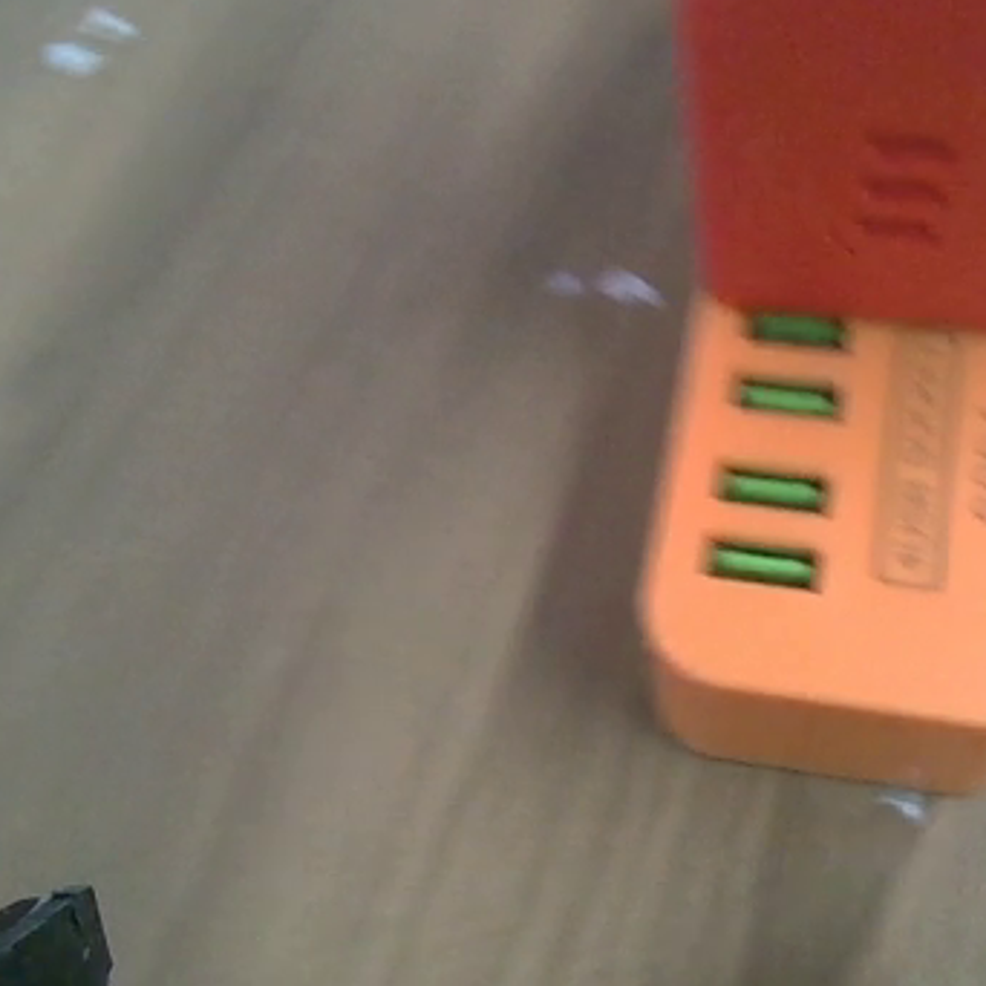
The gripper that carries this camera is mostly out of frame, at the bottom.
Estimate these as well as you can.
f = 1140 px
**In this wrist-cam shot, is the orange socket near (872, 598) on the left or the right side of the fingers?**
right

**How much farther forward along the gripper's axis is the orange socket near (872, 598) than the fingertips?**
approximately 0.038 m

